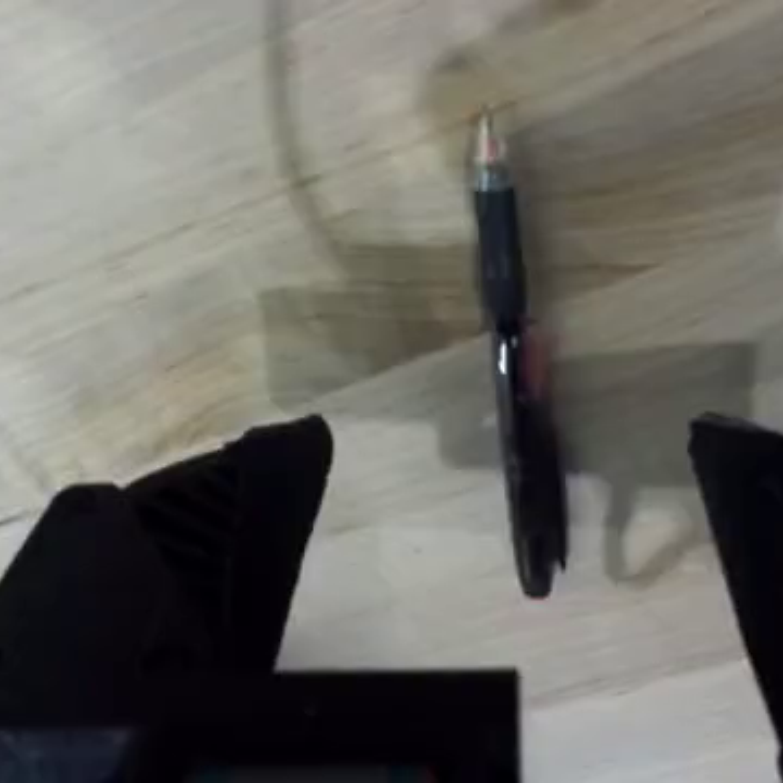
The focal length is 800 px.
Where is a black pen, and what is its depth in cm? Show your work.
Position in the image: (516, 392)
Edges: (487, 113), (548, 592)
Span in the image = √((548 − 487)² + (592 − 113)²) = 483 px
Physical span ≈ 14.2 cm
Distance = focal length × physical span / span in the image = 800 × 14.2 / 483 = 23.5 cm
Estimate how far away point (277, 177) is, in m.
0.210
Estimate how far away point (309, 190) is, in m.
0.210
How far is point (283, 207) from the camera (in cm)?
21.3
